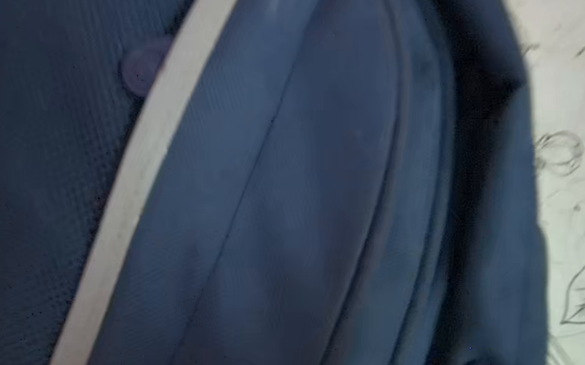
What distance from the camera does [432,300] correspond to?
0.129 metres

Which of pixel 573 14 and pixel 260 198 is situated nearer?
pixel 260 198

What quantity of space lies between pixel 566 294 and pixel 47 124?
0.235 m

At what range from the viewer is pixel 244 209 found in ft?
0.319

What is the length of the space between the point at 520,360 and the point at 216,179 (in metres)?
0.099

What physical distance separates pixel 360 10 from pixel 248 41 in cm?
2.7

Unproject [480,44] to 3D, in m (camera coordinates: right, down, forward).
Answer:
(0.048, -0.035, 0.125)

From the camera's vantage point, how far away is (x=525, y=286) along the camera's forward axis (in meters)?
0.133

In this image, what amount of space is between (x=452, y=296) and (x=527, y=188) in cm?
3.4

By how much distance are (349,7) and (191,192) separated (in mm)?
55

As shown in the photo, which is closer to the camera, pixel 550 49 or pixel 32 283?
pixel 32 283

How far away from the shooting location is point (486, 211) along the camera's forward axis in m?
0.125

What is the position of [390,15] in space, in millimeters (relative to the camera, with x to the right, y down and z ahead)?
(21, -36, 103)

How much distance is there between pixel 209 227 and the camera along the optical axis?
0.095m

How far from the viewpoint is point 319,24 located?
0.101m

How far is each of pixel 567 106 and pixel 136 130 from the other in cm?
21.2

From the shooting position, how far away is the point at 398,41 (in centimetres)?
10.3

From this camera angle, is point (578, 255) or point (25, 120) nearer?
point (25, 120)

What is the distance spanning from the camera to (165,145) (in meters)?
0.093

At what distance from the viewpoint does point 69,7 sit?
9.7 centimetres

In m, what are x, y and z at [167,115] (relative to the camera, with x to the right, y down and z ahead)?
(-0.030, -0.015, 0.093)
